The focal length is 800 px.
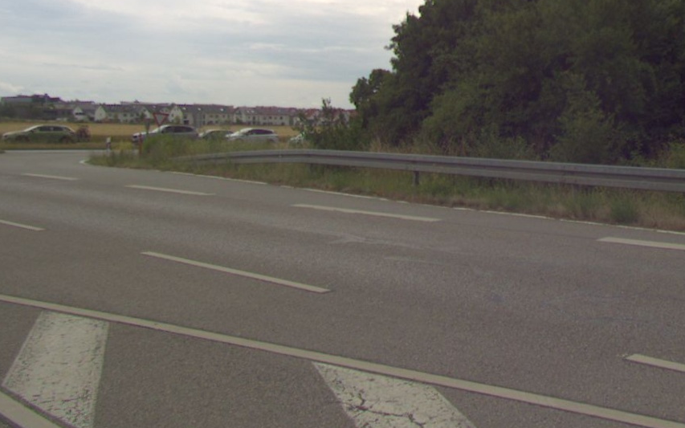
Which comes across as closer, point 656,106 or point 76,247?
point 76,247

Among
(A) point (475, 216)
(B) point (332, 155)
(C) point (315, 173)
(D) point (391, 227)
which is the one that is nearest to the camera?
(D) point (391, 227)

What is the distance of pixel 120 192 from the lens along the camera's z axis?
1725 cm

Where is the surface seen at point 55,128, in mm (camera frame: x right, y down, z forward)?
(-18740, -5710, 56185)

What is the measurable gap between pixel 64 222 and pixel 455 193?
6.45m

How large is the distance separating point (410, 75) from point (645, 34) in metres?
11.6

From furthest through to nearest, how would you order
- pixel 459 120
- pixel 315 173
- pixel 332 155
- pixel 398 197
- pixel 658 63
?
pixel 658 63, pixel 459 120, pixel 315 173, pixel 332 155, pixel 398 197

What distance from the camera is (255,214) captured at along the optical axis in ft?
42.6

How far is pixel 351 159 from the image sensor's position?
17241 millimetres

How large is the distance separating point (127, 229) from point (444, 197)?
5243mm

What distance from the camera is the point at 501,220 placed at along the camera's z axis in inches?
449

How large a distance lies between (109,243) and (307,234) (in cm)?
233

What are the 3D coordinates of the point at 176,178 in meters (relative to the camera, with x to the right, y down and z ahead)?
(-4.14, -0.92, 21.25)

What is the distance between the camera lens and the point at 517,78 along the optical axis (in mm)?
20063

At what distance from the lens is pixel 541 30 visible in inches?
921

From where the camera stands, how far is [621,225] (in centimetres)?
1042

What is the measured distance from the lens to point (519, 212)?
12039mm

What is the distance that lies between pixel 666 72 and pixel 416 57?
12.3 m

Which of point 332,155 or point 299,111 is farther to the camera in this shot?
point 299,111

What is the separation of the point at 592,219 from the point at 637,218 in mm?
680

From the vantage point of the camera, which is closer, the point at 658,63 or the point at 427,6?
the point at 658,63

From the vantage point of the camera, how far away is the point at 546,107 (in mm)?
19773

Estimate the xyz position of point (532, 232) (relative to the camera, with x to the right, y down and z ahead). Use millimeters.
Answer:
(2435, 245, 10093)
